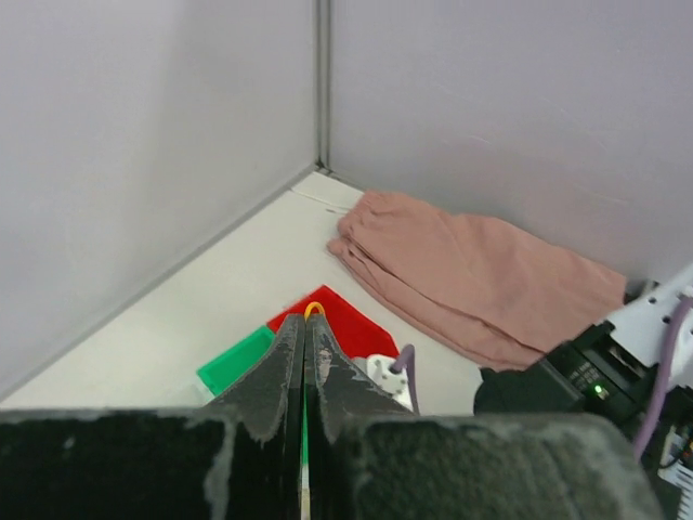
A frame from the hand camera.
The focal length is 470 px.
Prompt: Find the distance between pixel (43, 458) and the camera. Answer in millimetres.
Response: 30 millimetres, roughly.

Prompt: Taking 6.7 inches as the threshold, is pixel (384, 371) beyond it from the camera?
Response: yes

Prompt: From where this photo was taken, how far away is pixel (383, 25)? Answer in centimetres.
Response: It's about 88.7 centimetres away.

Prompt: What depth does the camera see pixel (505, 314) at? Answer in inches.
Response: Depth: 31.5 inches.

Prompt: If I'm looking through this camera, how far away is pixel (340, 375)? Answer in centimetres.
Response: I'd estimate 9.2 centimetres.

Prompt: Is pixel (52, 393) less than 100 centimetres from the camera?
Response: yes

